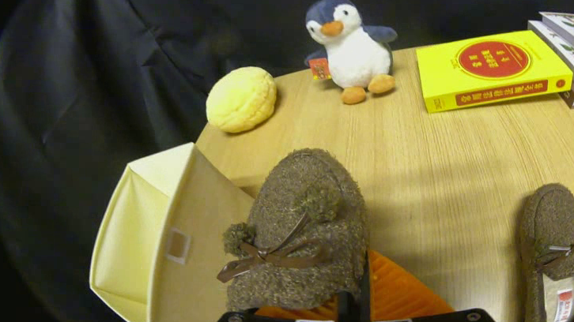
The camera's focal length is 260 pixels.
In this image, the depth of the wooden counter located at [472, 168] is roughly 272 mm.
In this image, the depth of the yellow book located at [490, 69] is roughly 293 mm.
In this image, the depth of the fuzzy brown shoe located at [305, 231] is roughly 127 mm.
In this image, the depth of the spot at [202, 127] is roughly 1066 mm.
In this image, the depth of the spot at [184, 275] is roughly 239 mm.
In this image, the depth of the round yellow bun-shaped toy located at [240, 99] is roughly 516 mm.
